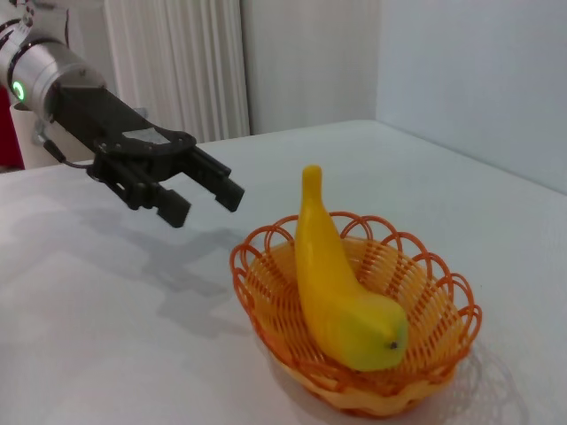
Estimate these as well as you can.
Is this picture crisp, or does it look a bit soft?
A bit soft and grainy
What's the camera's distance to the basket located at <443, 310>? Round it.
31 centimetres
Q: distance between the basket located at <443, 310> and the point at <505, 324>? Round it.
6 centimetres
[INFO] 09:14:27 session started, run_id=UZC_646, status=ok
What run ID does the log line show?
The run ID in the log line is UZC_646.
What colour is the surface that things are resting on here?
White
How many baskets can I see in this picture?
One
